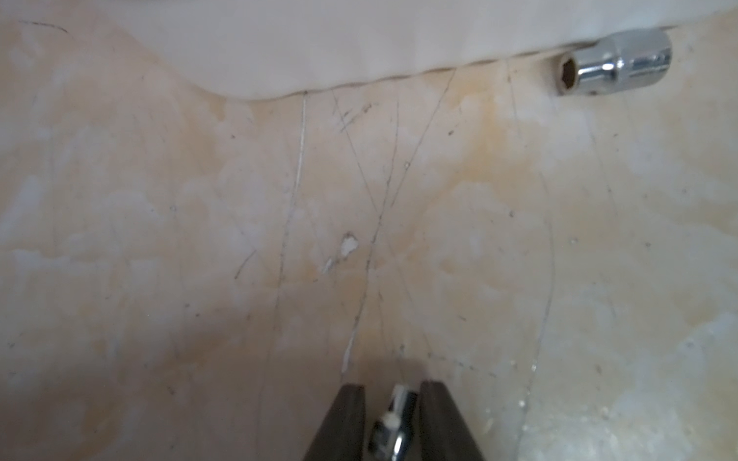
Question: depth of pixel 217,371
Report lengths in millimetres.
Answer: 110 millimetres, roughly.

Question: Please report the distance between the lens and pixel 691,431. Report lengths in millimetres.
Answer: Maybe 91 millimetres.

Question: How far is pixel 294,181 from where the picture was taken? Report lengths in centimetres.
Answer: Depth: 12 centimetres.

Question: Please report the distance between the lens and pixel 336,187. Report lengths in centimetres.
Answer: It's about 12 centimetres away.

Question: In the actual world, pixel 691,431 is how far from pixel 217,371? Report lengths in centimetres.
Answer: I'd say 14 centimetres.

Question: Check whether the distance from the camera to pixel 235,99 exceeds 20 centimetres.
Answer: No

